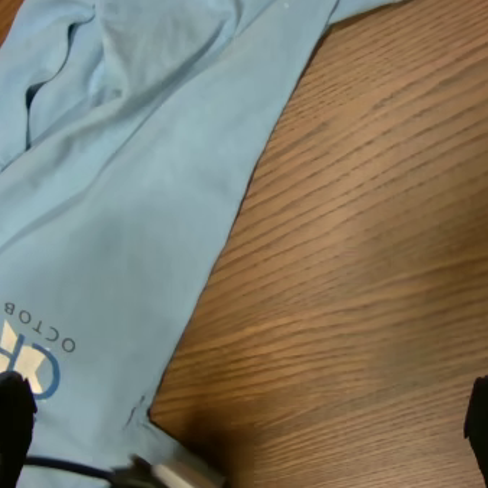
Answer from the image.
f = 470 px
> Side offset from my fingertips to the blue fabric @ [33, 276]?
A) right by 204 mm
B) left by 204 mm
B
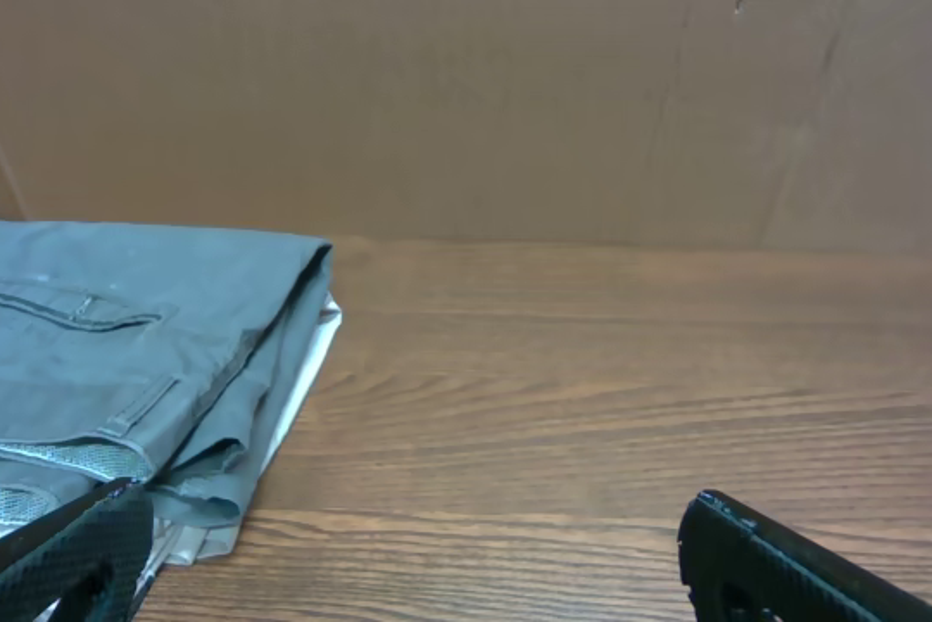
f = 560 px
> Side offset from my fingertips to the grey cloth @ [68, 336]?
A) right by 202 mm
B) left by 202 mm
B
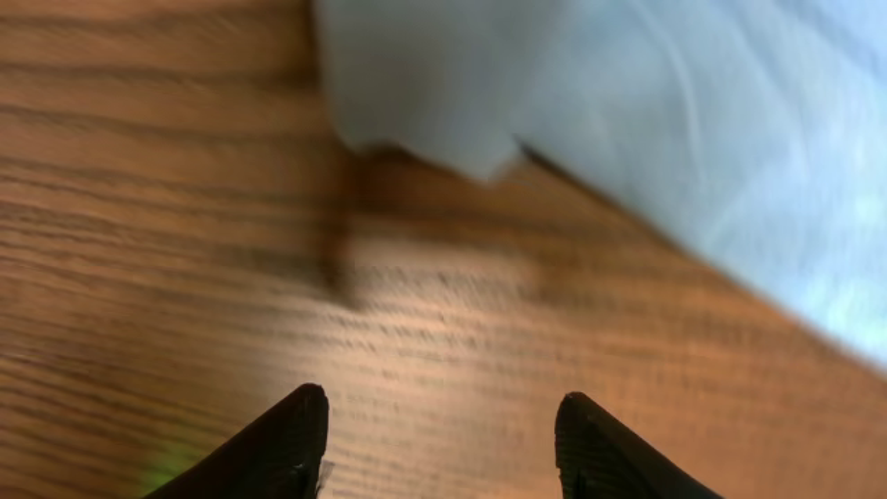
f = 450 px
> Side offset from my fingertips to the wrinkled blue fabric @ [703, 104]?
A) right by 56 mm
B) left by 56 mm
A
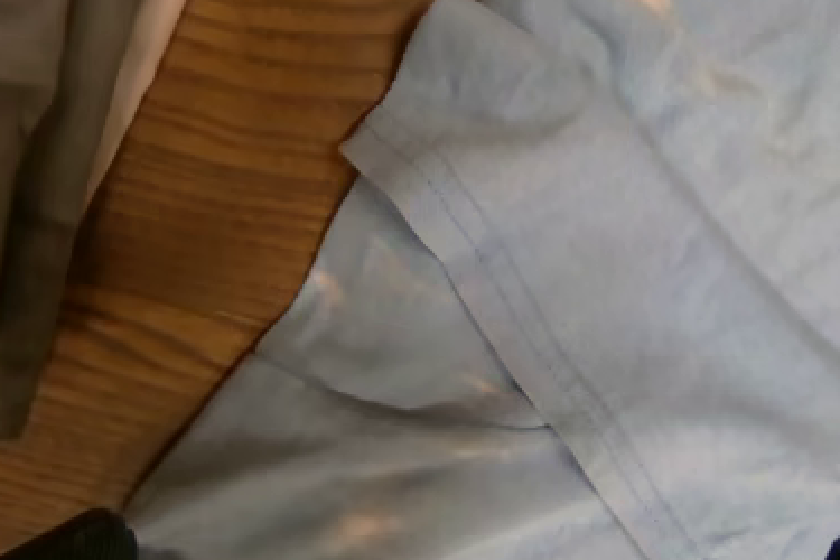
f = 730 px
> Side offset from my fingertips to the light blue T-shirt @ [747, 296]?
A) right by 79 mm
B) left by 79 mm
A
